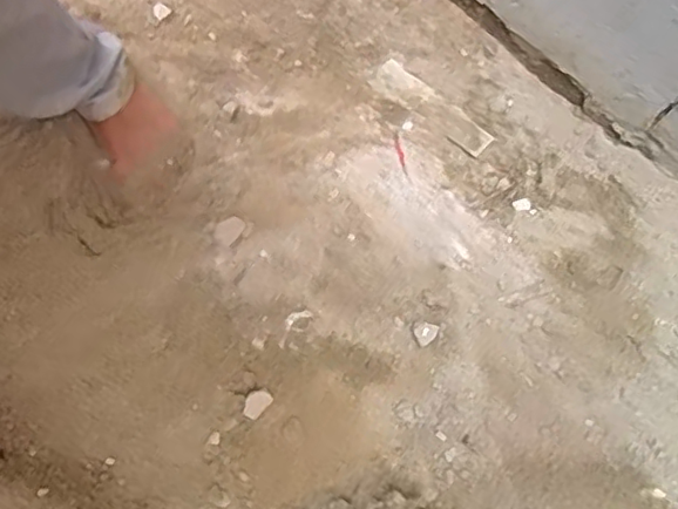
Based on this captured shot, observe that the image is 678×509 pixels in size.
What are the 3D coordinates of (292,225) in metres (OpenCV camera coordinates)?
(-0.056, -0.035, 0.844)

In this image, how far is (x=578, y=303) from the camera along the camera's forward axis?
0.811m

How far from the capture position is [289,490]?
0.757 m

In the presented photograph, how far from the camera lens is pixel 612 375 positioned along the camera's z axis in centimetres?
79.2

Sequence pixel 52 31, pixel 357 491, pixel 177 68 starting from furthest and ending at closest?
1. pixel 177 68
2. pixel 357 491
3. pixel 52 31

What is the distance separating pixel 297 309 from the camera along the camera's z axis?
0.800 m

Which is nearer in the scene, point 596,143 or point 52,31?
point 52,31

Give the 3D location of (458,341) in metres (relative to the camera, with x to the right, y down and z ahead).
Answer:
(0.136, 0.100, 0.801)

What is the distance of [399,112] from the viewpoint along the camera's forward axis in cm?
86.5

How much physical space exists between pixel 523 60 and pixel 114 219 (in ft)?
1.707

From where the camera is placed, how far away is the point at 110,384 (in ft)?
2.314

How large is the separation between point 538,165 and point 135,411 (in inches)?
21.16

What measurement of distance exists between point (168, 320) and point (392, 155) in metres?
0.336

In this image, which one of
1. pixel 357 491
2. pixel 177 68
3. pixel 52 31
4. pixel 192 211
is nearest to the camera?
pixel 52 31

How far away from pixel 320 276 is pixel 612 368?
0.348 meters

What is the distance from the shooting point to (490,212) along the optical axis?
0.858 metres

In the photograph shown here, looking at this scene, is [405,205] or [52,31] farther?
[405,205]

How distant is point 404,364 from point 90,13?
609mm

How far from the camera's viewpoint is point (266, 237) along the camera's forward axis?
826 mm

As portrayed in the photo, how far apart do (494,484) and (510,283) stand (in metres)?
0.232

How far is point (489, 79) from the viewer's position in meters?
0.852

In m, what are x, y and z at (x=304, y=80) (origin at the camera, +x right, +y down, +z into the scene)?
(-0.044, -0.222, 0.891)

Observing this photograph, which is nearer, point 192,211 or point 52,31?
point 52,31
